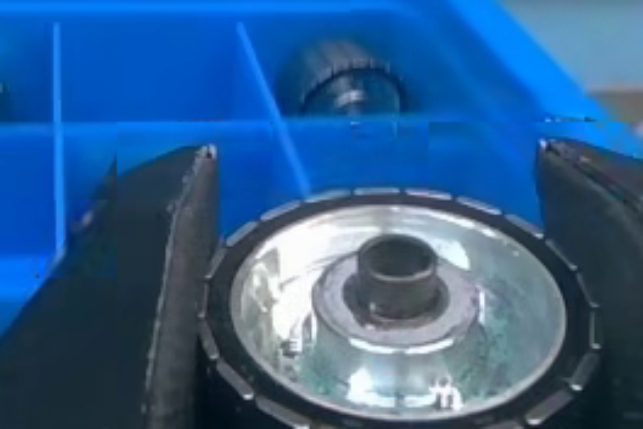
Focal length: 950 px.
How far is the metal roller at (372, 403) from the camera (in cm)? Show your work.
Physical size ≈ 2.8 cm
Endpoints: (208, 403), (583, 403)
Size in pixels = 583 − 208 = 375 px
Distance from the camera = focal length × physical size ÷ size in pixels = 950 × 2.8 ÷ 375 = 7.1 cm
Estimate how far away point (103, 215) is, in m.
0.080
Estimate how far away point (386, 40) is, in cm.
28.2
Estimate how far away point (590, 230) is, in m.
0.082
